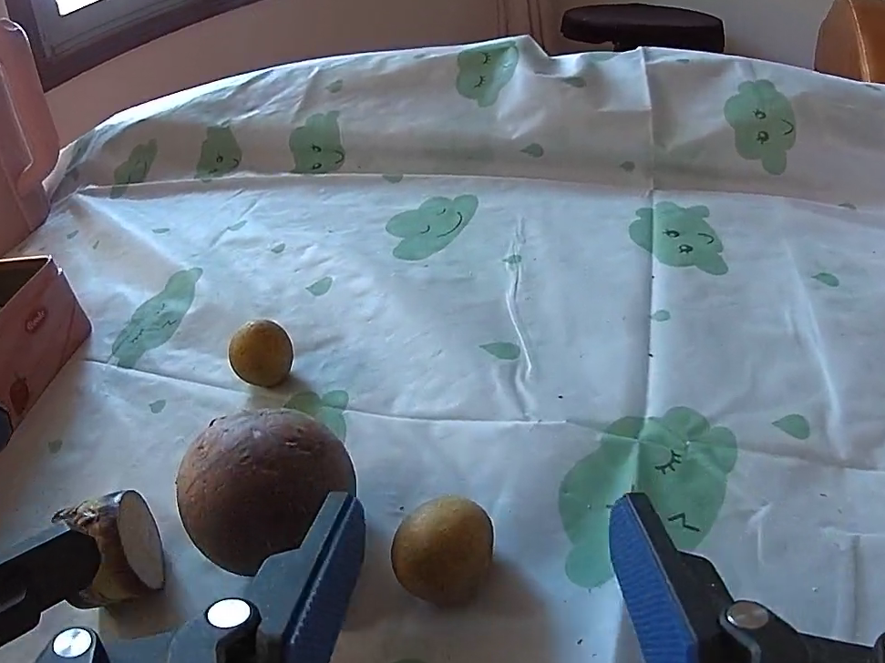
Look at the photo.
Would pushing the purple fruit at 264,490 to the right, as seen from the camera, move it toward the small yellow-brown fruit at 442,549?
Yes.
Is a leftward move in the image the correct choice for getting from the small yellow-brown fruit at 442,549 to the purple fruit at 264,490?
Yes.
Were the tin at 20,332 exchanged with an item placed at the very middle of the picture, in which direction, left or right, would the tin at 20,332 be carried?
Right.
